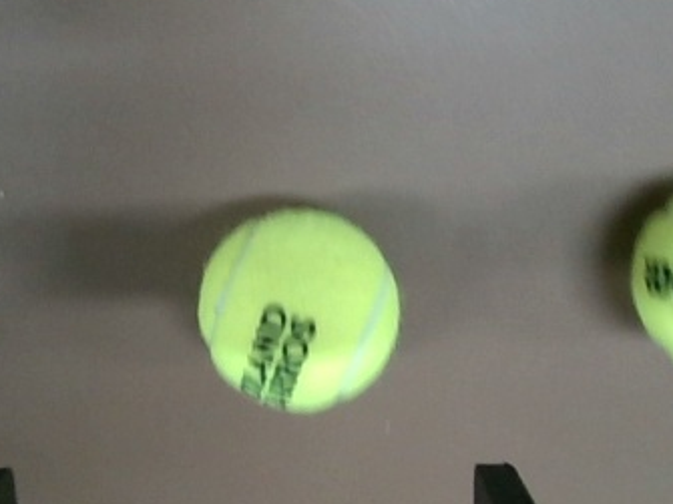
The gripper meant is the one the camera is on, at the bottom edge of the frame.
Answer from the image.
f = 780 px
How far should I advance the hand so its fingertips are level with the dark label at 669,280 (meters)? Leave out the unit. 0.089
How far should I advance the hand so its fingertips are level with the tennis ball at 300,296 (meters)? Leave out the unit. 0.074
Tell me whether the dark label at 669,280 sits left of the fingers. nope
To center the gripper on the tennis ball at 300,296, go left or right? right
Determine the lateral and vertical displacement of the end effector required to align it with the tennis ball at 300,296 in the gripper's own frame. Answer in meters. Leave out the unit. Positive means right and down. (0.012, -0.022)
